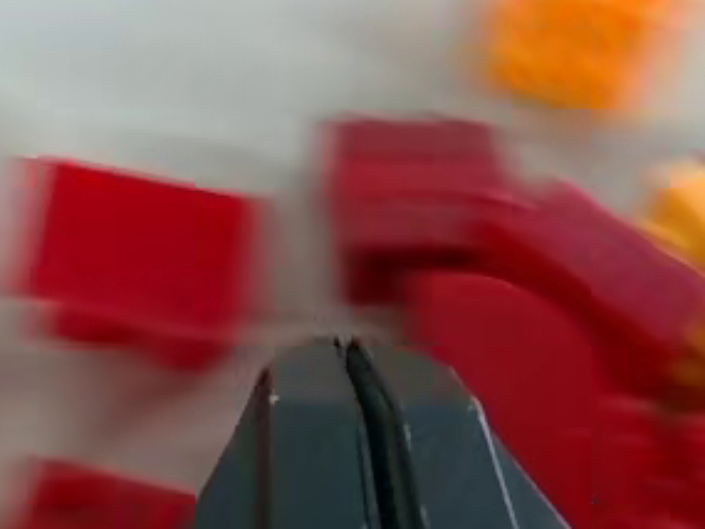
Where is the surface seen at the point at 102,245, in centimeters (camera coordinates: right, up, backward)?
(-3.4, 0.3, -13.2)

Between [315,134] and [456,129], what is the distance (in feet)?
0.09

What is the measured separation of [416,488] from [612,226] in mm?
90

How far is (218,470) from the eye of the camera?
0.07 metres

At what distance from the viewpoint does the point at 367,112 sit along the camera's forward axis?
18.2 cm

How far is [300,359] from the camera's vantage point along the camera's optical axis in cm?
8.4

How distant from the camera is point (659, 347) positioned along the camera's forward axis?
137mm

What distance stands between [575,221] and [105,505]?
3.16 inches

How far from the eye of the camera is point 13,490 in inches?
4.90

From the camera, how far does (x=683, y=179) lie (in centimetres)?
15.1

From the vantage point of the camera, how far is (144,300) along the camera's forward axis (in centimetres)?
12.9

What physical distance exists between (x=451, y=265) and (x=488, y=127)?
0.097ft

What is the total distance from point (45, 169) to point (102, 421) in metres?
0.04

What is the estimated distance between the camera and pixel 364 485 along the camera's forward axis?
68mm

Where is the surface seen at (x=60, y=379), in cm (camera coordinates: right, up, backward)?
(-4.2, -1.6, -13.6)

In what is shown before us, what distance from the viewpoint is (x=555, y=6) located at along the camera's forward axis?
7.27 inches

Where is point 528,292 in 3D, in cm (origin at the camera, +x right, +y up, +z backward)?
(2.4, -0.4, -14.0)

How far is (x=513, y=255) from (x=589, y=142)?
47 mm
